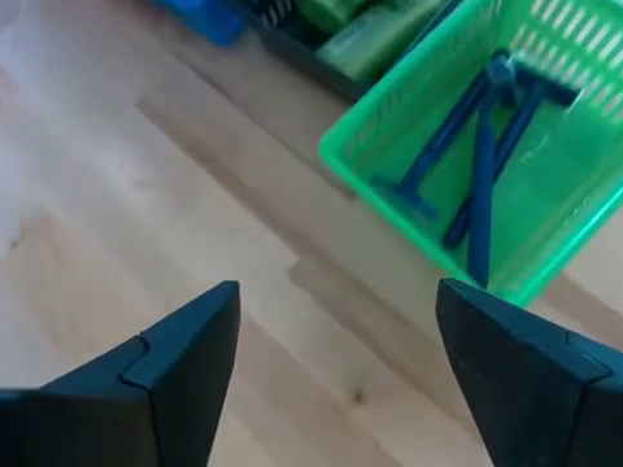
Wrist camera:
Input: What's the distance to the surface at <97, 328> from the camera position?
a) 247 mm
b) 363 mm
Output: a)
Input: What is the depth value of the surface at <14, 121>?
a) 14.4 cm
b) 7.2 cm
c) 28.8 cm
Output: c)
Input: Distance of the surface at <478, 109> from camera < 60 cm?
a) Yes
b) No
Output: a)
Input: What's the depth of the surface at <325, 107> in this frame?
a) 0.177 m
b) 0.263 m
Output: b)
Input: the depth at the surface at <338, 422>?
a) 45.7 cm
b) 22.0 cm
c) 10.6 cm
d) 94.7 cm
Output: b)
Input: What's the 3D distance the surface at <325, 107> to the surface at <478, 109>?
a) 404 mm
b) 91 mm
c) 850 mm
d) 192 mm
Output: b)
